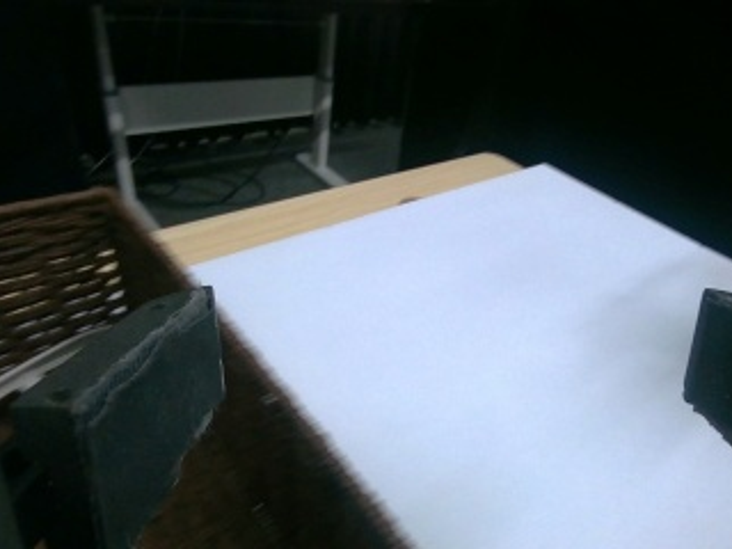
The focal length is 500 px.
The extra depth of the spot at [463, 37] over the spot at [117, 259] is 124.3 cm.
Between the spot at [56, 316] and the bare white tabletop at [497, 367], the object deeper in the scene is the bare white tabletop at [497, 367].
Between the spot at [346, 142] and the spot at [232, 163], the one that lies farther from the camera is the spot at [346, 142].
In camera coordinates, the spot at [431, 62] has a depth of 170.3 cm.
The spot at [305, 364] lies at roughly 37.4 cm from the camera.
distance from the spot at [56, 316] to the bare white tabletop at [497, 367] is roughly 30.9 cm
